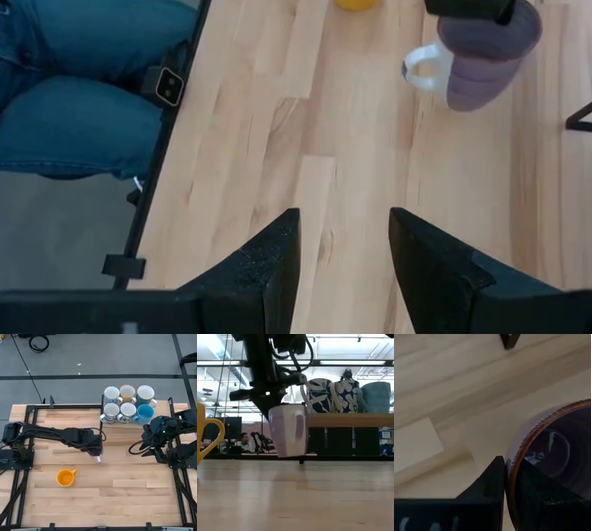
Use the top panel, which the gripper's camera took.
How far does the hand need to go straight ahead to be even with the purple mug @ (483,61)?
A. 0.106 metres B. 0.202 metres C. 0.056 metres D. 0.030 metres
B.
The purple mug @ (483,61), left or right of the fingertips, and how much?
A. left: 0.135 metres B. right: 0.135 metres
B.
My hand camera: how far up or down to the purple mug @ (483,61) from my aim?
A. up: 0.039 metres B. down: 0.039 metres
A.
